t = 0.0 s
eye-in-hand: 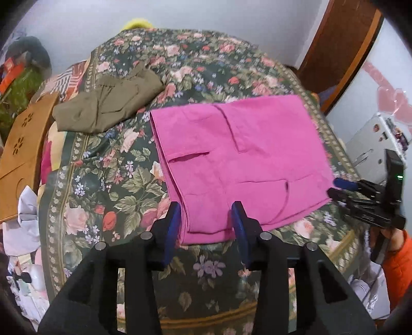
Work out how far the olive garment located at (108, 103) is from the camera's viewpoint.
34.0 cm

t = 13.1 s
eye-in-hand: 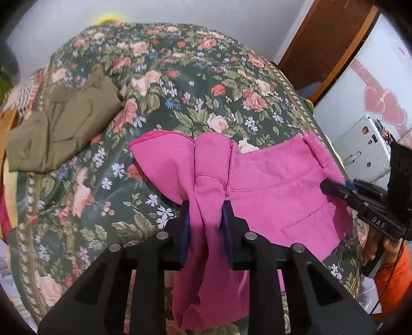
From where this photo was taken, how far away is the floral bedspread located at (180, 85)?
23.3 cm

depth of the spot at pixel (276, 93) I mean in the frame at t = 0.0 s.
35.7 cm

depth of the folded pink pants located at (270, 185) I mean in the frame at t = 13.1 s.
16.5 cm

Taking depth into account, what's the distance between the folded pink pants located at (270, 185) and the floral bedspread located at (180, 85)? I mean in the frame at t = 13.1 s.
20.4 cm

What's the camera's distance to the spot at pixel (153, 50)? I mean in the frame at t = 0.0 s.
42.1 cm

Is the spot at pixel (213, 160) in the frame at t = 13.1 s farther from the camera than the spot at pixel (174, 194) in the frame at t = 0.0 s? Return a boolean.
false

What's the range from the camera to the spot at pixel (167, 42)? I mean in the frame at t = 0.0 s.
45.0 cm

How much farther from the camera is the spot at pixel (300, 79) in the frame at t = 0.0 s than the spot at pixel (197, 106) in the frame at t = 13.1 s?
152.8 cm

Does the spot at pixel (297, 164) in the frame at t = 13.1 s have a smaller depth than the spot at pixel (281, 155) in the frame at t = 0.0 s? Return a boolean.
true

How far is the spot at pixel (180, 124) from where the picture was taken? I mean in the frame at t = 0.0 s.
19.8 cm

